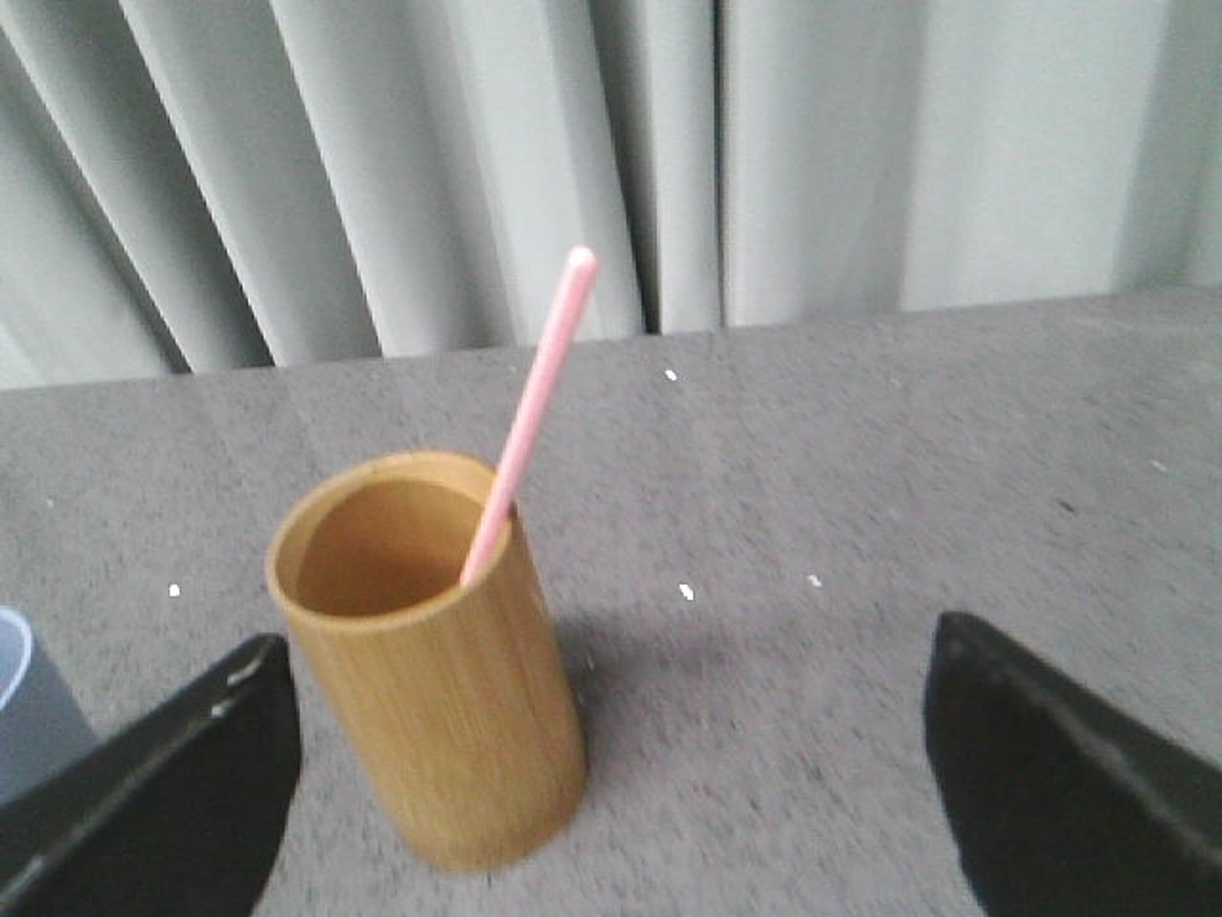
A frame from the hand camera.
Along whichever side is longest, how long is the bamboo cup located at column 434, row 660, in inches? around 5.9 in
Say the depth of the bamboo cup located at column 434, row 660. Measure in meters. around 0.274 m
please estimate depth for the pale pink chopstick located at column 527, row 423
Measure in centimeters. around 27.3 cm
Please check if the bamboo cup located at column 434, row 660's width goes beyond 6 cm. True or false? true
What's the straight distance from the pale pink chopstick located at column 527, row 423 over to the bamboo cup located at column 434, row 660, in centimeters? around 7.4 cm
